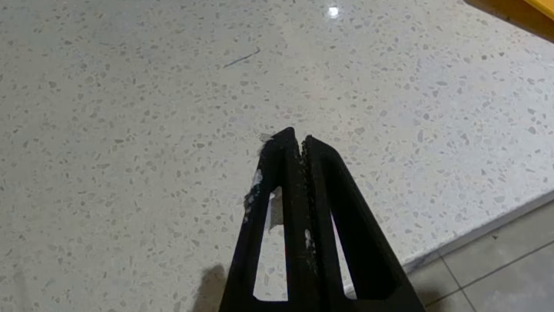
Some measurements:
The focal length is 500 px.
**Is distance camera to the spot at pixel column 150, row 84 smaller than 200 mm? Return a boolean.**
false

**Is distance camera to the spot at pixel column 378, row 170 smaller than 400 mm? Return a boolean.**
true

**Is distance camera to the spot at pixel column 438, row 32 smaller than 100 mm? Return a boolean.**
false

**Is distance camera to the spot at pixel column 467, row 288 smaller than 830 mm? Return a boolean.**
false

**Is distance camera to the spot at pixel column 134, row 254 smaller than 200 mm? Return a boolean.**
false

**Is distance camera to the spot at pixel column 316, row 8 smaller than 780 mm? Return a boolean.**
true

